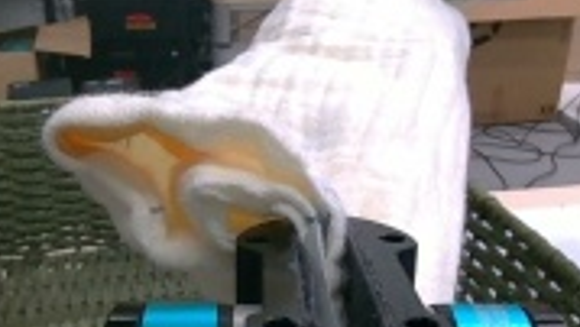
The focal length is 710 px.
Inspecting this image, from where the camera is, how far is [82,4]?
9.065 feet

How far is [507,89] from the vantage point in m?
2.69

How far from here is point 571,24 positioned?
264.9 centimetres

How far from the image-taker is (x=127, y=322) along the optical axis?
0.276 feet

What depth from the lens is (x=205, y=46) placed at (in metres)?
2.88

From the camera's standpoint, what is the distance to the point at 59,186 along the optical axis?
465 mm

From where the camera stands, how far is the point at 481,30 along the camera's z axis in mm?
2555

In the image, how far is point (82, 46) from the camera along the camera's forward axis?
258.4 cm

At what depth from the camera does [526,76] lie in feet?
8.80
